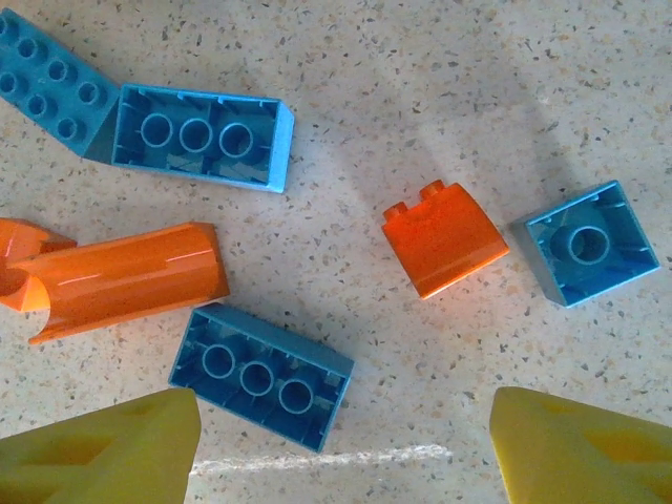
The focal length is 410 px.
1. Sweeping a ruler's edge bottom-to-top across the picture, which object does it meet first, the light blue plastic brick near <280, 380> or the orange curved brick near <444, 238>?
the light blue plastic brick
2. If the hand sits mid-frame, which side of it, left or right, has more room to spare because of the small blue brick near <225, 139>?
right
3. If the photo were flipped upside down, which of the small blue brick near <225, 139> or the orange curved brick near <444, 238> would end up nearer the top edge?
the orange curved brick
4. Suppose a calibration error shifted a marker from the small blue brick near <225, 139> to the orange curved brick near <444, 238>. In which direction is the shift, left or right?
right
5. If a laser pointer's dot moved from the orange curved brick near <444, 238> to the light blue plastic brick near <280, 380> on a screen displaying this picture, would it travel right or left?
left
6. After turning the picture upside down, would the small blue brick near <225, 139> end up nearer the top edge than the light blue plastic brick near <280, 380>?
no
